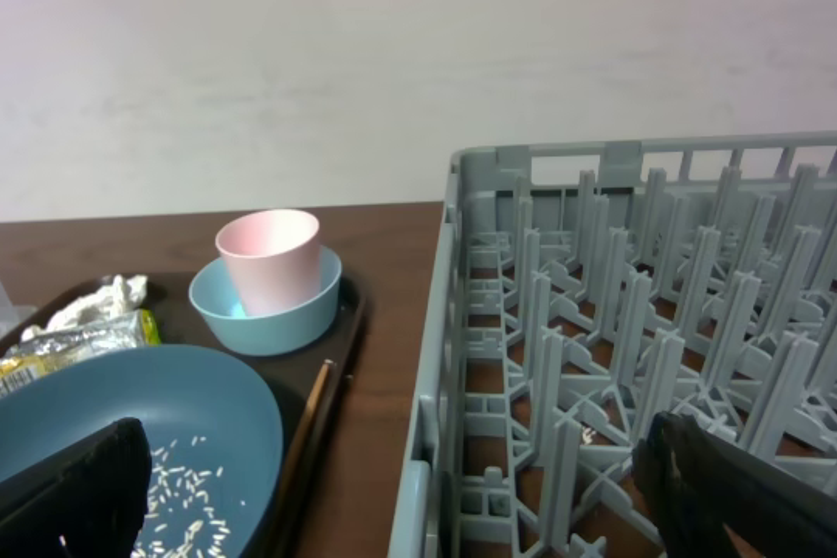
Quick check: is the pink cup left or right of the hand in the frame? left
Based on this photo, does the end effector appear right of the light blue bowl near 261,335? yep
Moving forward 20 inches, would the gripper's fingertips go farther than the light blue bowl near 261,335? yep
